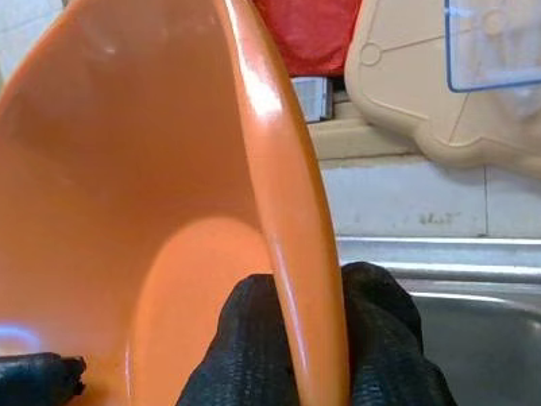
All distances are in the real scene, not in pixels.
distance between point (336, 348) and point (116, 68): 5 inches
